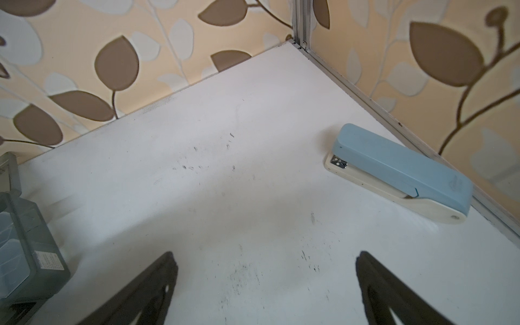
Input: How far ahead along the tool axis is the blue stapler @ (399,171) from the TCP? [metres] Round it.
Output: around 0.11 m
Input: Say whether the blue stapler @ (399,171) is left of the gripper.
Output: no
